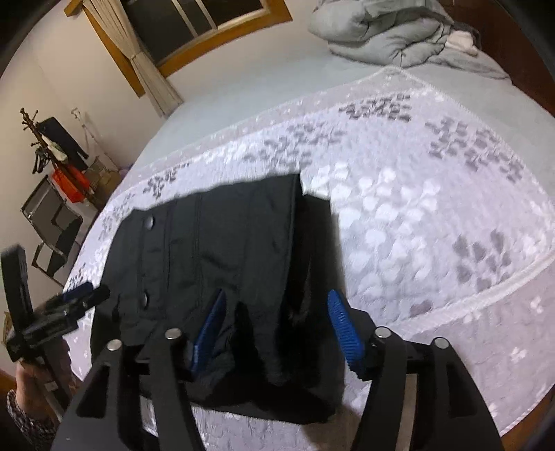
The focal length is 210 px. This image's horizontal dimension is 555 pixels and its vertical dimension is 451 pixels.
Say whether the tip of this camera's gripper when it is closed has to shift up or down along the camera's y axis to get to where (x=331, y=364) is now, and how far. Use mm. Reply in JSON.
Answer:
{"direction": "down", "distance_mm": 68}

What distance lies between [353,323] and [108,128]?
297.8 cm

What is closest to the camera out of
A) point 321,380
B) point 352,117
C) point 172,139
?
point 321,380

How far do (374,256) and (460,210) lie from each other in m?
0.125

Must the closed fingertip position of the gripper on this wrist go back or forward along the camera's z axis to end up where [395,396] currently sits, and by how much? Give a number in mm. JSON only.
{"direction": "back", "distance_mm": 88}

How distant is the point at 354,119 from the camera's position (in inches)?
14.47

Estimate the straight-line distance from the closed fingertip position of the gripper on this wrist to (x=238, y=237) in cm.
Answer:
6.5

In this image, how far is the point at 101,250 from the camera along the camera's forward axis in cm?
45.0

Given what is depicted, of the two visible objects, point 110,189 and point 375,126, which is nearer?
point 375,126

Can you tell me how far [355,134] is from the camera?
0.332m

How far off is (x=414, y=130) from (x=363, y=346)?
37.3cm

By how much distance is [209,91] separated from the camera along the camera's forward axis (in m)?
1.256

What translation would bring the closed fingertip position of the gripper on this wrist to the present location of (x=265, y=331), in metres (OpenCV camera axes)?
(-0.009, 0.026, 0.002)

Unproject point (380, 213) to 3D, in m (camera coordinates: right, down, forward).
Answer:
(0.116, -0.025, 0.220)

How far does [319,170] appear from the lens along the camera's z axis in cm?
30.3

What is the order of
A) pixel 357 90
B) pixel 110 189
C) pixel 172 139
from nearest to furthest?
pixel 357 90
pixel 172 139
pixel 110 189

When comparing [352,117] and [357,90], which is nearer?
[352,117]

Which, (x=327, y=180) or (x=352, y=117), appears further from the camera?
(x=352, y=117)

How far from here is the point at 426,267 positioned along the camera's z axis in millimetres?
170

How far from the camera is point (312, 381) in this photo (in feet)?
0.457

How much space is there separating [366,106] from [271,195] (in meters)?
0.391

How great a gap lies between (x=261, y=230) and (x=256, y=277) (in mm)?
39

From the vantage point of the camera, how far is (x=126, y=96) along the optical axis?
4.862ft

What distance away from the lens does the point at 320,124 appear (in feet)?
1.319

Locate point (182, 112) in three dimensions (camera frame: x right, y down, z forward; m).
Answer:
(-0.614, -0.800, 1.114)

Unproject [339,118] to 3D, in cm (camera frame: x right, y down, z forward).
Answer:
(13.2, -25.1, 39.2)
